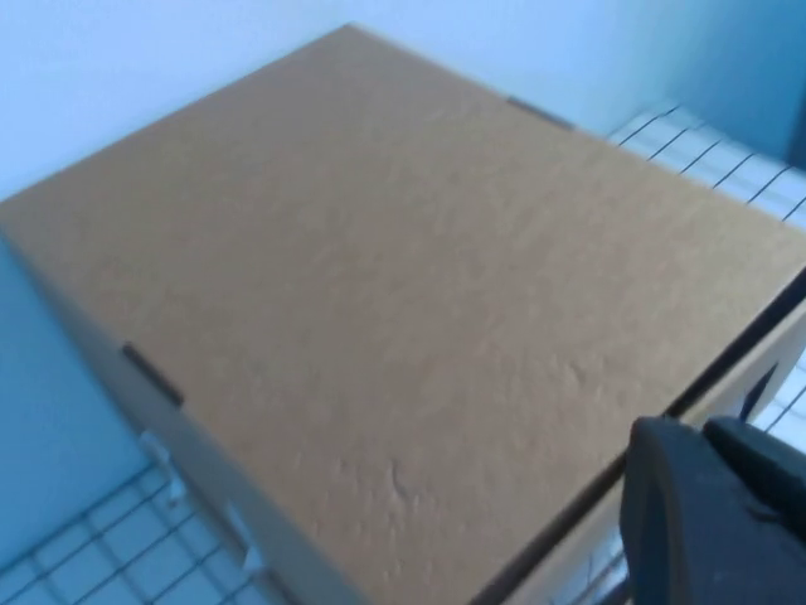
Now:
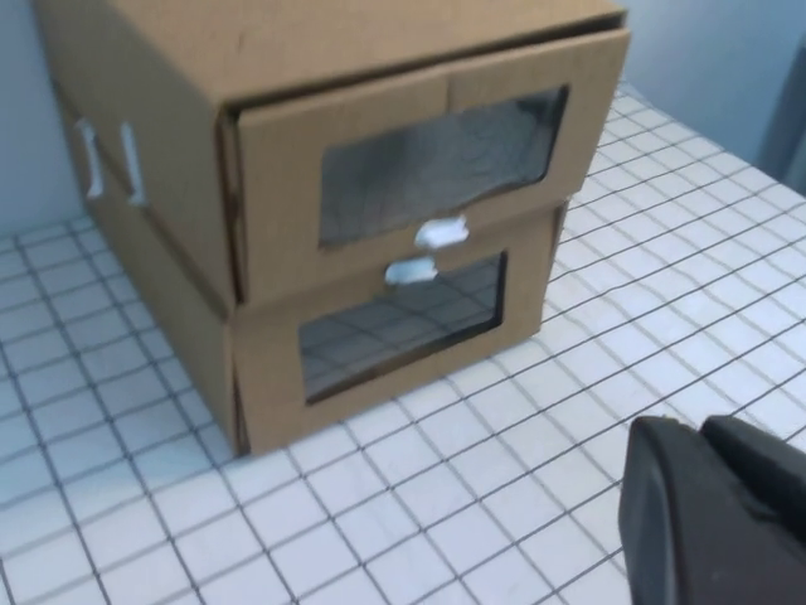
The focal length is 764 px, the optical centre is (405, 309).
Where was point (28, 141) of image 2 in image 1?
[78, 441]
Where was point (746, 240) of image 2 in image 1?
out of view
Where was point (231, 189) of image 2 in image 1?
out of view
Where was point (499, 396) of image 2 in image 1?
out of view
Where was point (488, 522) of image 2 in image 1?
out of view
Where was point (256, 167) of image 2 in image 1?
out of view
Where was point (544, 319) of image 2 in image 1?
hidden
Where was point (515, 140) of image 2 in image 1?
hidden
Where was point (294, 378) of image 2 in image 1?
out of view
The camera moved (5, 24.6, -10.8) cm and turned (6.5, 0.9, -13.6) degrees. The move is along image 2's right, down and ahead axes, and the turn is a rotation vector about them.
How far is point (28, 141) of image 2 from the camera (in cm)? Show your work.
In image 1: (78, 441)
Lens distortion: small
Without the rotation = (78, 441) rotated by (-6.5, -0.9, 13.6) degrees = (24, 447)
Parallax in y = 447 - 141 = 306 px
Pixels from centre = 447 - 309 = 138 px
Depth = (focal length * move down - pixels from centre * move ahead) / parallax = (764 * 24.6 - 138 * (-10.8)) / 306 = (18794.4 - (-1490.4)) / 306 = 20284.8 / 306 = 66.3 cm
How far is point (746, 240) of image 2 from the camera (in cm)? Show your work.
In image 1: out of view, so can't triangulate
Depth ≈ 76.9 cm
